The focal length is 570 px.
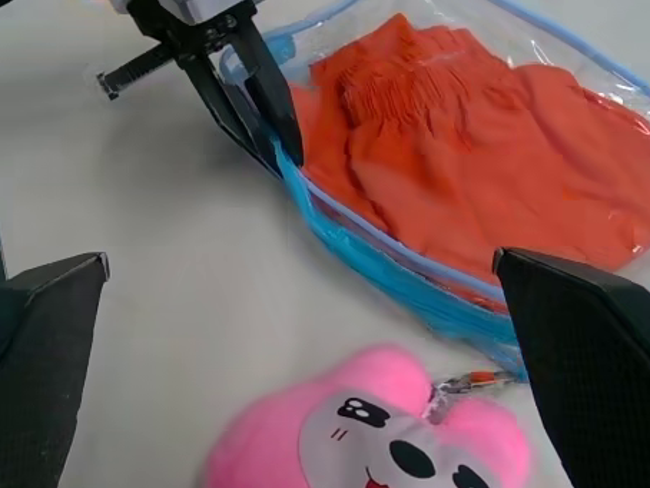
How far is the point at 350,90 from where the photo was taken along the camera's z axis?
12.18 inches

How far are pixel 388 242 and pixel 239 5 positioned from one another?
12.1 centimetres

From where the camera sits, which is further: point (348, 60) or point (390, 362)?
point (348, 60)

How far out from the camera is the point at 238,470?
0.167m

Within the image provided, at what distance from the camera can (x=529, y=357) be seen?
3.76 inches

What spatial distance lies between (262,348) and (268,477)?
0.284ft

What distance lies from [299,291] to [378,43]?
16.8 centimetres

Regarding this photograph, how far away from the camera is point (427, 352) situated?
24.1 cm

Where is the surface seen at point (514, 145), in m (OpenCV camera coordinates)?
(0.097, -0.051, 0.296)

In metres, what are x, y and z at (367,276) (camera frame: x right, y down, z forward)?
(0.019, 0.015, 0.259)

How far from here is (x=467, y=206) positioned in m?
0.275

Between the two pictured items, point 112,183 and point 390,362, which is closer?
point 390,362

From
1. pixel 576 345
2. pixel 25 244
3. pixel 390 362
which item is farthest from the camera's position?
pixel 25 244

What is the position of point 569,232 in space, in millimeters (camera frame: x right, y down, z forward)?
(113, -6, 272)

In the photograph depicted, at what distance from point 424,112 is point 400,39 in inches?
2.62

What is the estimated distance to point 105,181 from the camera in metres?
0.301

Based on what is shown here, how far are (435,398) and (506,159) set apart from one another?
13.4 centimetres

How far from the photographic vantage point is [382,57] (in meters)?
0.326

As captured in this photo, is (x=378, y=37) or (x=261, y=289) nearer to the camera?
(x=261, y=289)

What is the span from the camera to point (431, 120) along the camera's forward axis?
0.297m

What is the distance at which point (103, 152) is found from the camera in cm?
31.5

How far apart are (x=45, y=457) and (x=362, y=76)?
0.904 feet

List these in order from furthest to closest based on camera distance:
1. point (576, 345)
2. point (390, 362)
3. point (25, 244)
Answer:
point (25, 244)
point (390, 362)
point (576, 345)
